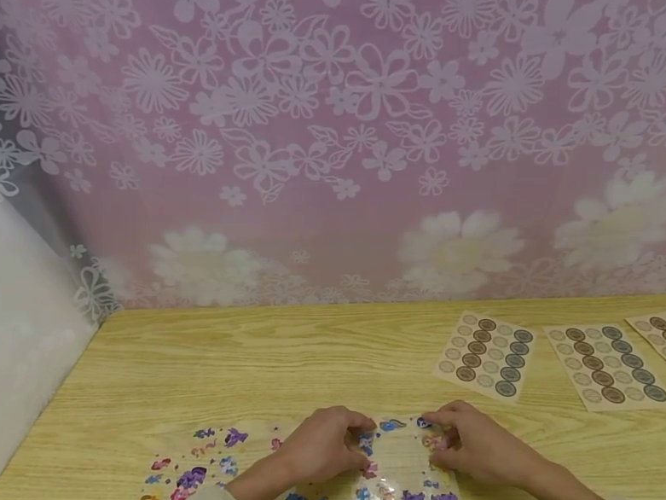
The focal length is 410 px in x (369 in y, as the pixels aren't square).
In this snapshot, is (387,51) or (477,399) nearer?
(387,51)

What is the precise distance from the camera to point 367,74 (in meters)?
0.450

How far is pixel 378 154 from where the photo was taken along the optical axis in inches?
19.90

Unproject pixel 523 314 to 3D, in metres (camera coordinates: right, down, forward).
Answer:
(0.305, 0.114, 0.642)

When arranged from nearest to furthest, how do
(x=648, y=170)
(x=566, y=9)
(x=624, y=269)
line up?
(x=566, y=9) → (x=648, y=170) → (x=624, y=269)

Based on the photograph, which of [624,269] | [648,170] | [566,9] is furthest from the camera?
[624,269]

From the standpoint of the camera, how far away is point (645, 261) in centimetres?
62.0

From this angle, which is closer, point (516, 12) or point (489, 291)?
point (516, 12)

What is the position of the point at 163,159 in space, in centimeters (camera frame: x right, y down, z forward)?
(-21.1, -12.5, 52.3)

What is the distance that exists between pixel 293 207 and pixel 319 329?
0.229 m

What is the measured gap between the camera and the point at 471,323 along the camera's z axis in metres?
0.637

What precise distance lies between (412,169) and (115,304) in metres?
0.562

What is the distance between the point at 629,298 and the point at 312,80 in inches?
24.48

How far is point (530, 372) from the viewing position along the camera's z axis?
557 mm

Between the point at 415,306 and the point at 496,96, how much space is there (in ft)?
1.216

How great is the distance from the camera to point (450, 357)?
23.17 inches

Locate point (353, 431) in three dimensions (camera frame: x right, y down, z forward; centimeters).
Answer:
(2.5, 24.5, 48.8)

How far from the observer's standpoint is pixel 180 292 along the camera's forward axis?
2.278ft

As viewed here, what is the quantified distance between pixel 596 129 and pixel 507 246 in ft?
0.652

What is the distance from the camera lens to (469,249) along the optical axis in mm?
603

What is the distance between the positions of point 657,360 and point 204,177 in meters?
0.679

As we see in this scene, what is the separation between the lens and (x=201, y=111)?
1.581 ft

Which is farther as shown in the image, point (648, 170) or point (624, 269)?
point (624, 269)
